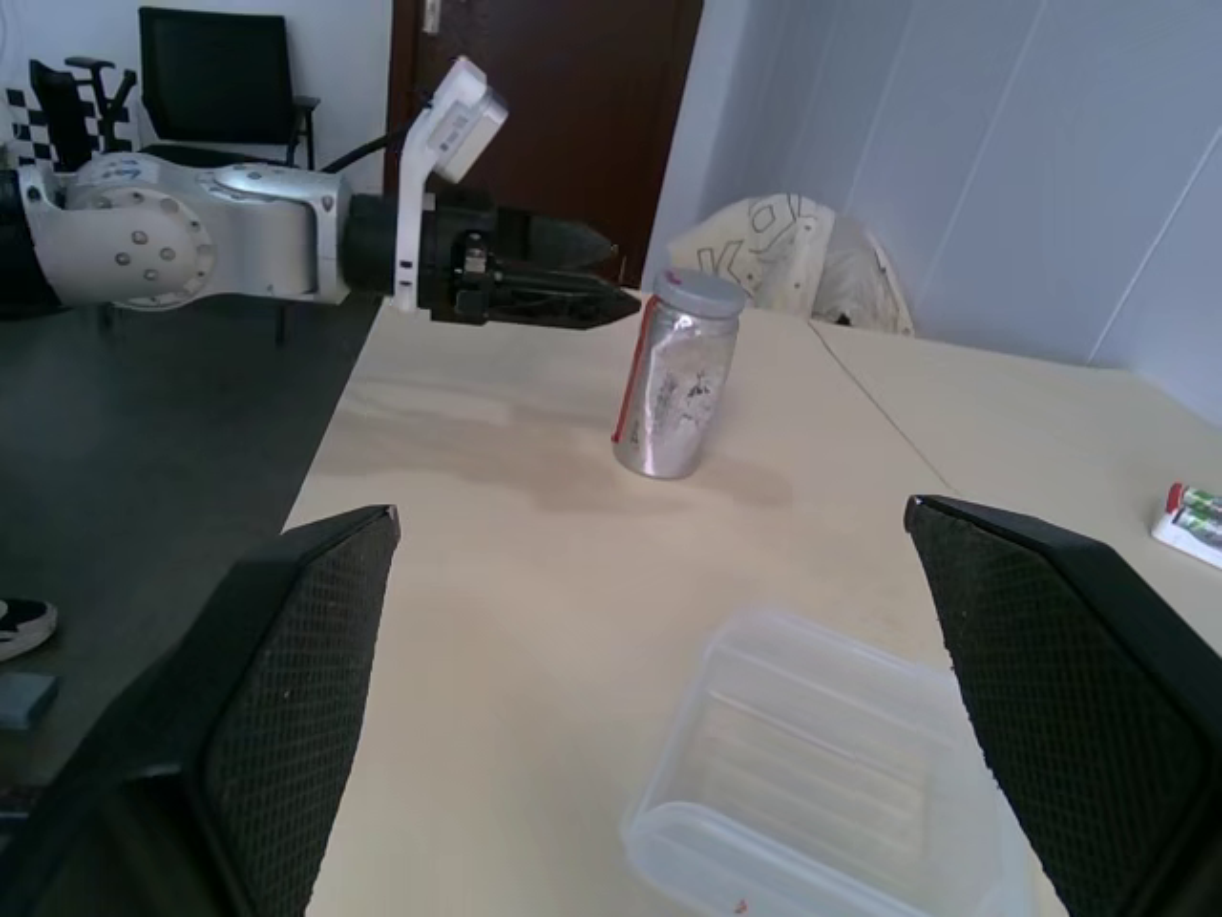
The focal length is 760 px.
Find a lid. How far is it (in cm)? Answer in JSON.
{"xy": [697, 295], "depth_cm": 39.3}
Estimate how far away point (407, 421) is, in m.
0.434
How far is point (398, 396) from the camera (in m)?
0.456
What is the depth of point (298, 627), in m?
0.070
